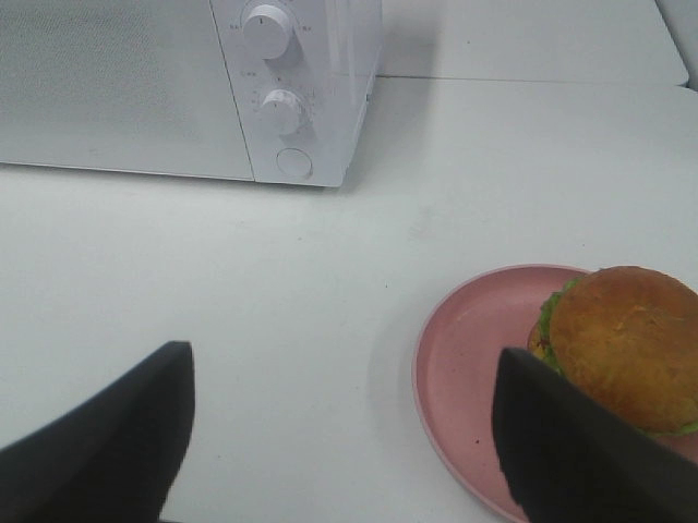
> How far away does the burger at <627, 347> sit from the point where this was shot? Tell me briefly.
Roughly 316 mm from the viewpoint.
> Which object lies further away from the lens, the spot at <373, 131> or the round pink plate at <469, 372>? Tell me briefly.
The spot at <373, 131>, I'd say.
> Of the spot at <40, 226> and the spot at <279, 379>, which sits deeper in the scene? Tell me briefly.
Looks like the spot at <40, 226>.
> i need the depth for the spot at <20, 25>
Tell me briefly.
Close to 473 mm.
> What's the distance to the spot at <408, 234> from the camera position? Tell me briefly.
Looks like 515 mm.
> Need depth of the spot at <422, 465> from the camera. Answer in a sentence.
That's 368 mm.
